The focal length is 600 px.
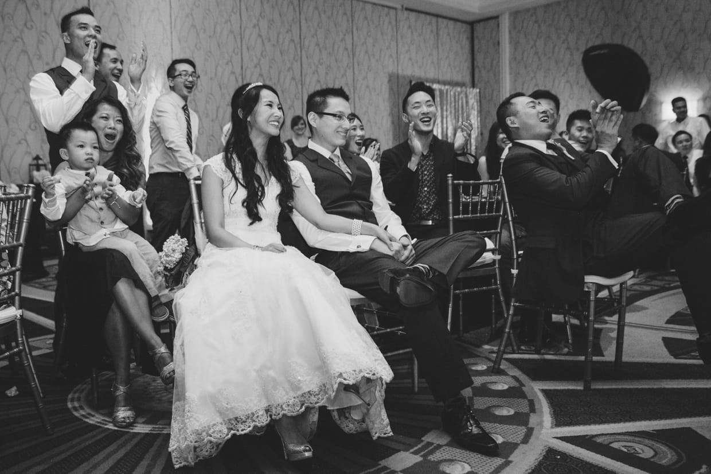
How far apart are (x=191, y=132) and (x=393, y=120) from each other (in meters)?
5.49

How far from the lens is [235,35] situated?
7445mm

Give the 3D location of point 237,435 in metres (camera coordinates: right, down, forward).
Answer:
(-0.42, 0.70, 2.12)

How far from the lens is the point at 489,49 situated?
1011 cm

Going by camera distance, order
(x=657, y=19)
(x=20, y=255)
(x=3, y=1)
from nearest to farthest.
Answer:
(x=20, y=255)
(x=3, y=1)
(x=657, y=19)

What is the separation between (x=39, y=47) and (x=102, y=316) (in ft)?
16.9

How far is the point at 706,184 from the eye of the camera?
2652 mm

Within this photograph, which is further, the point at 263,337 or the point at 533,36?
the point at 533,36

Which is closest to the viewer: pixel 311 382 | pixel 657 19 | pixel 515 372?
pixel 311 382

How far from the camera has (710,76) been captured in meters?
7.99

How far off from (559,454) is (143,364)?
159cm

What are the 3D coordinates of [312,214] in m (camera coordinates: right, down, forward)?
(-0.17, -0.09, 2.38)

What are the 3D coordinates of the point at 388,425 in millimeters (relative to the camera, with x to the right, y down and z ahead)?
(106, 608, 1934)

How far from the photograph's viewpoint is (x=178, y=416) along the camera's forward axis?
5.83ft

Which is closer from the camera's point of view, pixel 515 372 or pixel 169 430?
pixel 169 430

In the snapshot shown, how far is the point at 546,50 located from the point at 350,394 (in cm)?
883

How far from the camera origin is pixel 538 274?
2.55 m

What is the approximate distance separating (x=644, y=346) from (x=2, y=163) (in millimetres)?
6167

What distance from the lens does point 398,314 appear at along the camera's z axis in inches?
85.7

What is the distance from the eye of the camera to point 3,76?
614cm

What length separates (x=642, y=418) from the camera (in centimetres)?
217

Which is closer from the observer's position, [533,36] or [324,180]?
[324,180]

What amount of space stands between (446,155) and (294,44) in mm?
5184
